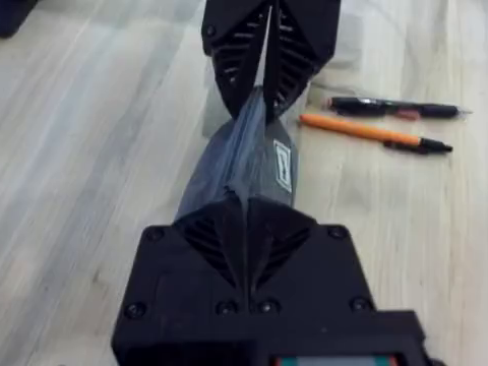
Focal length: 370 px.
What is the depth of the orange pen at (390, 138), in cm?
34.6
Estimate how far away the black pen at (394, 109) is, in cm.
37.6
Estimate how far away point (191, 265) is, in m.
0.130
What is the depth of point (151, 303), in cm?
11.4
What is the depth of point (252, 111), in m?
0.240
